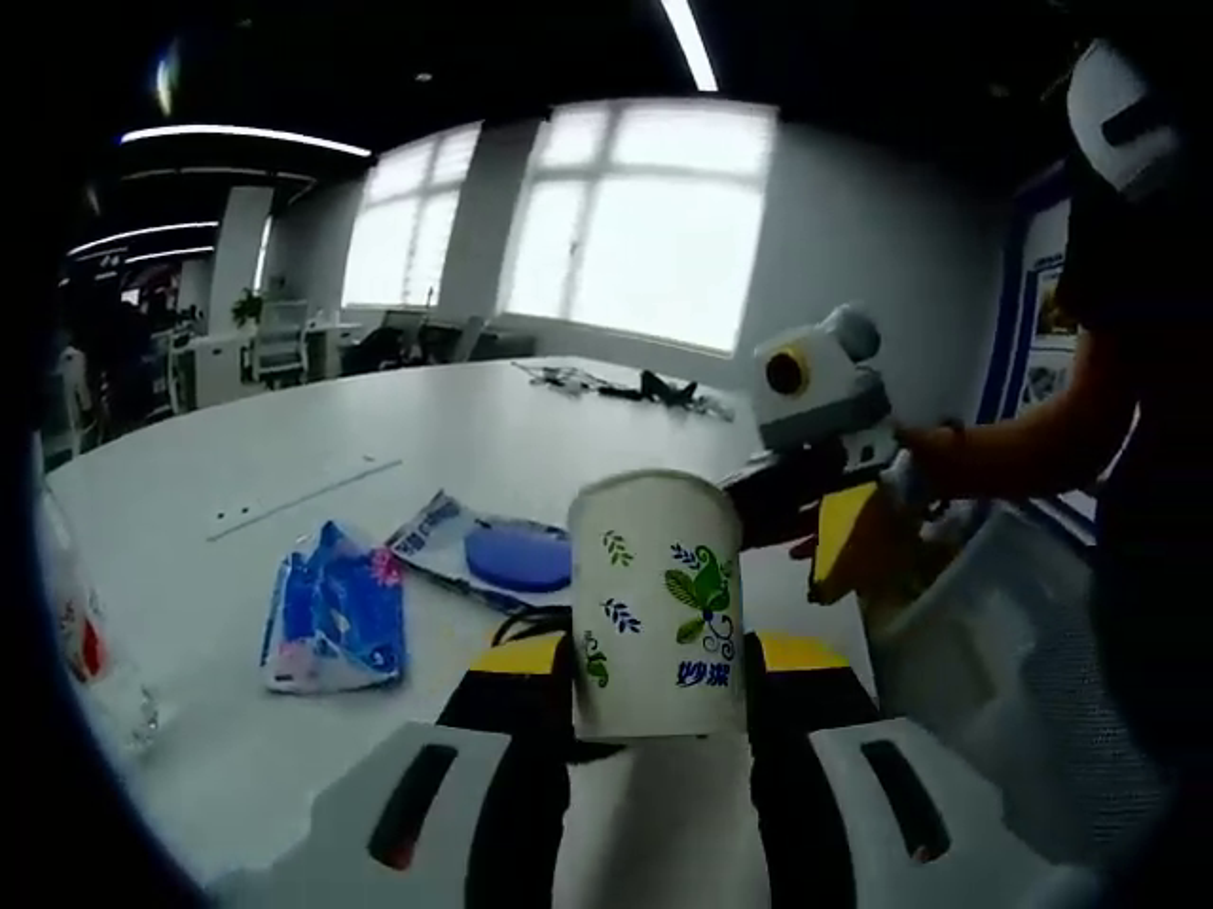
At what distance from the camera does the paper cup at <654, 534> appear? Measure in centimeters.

11.7

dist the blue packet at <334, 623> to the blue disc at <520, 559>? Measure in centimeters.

16.4

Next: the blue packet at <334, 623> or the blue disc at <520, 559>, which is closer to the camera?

blue packet

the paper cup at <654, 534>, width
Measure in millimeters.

51

